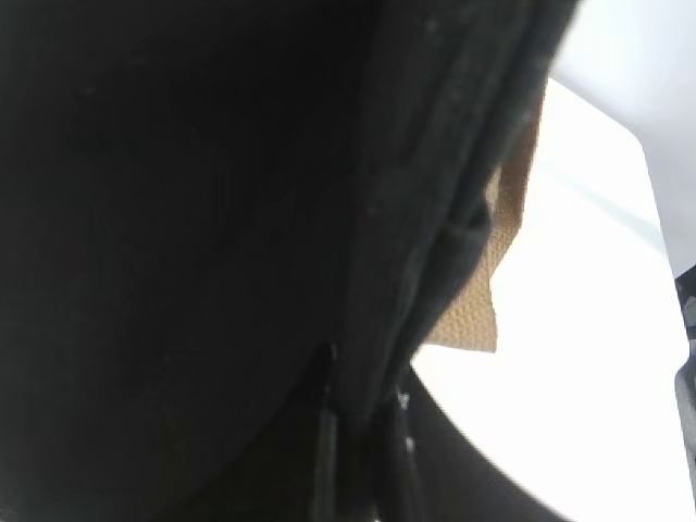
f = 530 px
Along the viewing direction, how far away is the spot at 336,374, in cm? 10.1cm.
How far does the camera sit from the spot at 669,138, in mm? 580mm.
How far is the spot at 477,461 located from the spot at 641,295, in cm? 37.5cm.
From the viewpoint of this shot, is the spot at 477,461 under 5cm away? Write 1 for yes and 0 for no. 0
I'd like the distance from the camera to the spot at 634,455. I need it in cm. 29.5cm.
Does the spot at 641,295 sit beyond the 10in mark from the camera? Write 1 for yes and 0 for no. 1
